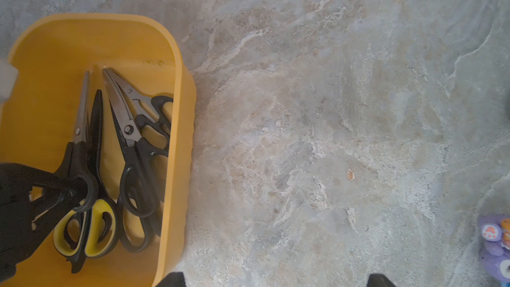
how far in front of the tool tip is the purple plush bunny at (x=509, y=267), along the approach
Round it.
8 cm.
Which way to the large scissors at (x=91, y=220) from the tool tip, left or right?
Left.
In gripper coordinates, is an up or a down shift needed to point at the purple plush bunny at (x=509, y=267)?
Down.
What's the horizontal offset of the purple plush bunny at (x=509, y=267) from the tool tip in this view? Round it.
Right by 21 cm.
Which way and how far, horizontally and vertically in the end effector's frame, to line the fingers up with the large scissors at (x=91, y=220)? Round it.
Left by 19 cm, then down by 8 cm.
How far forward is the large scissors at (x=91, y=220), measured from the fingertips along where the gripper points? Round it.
12 cm.
